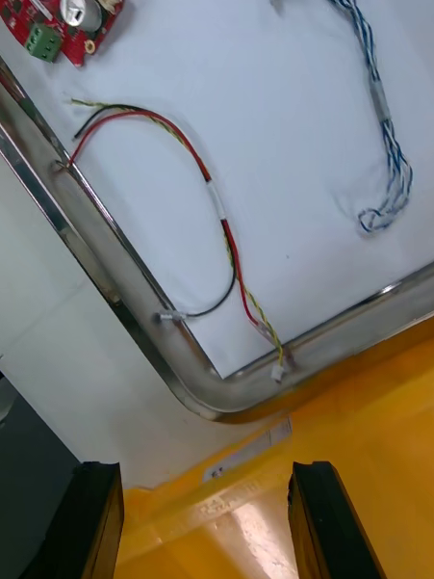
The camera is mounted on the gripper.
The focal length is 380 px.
Estimate depth: the point at column 110, row 381.
28 centimetres.

I need the actual distance from the orange bin at column 369, row 434 to the point at column 121, row 208, not the on-screen one.
19 centimetres.

The orange bin at column 369, row 434 vs the point at column 25, row 130: is the first one farther from the camera?
No.

So is the point at column 202, row 482 further from the camera than 50 centimetres, would you say?
No.

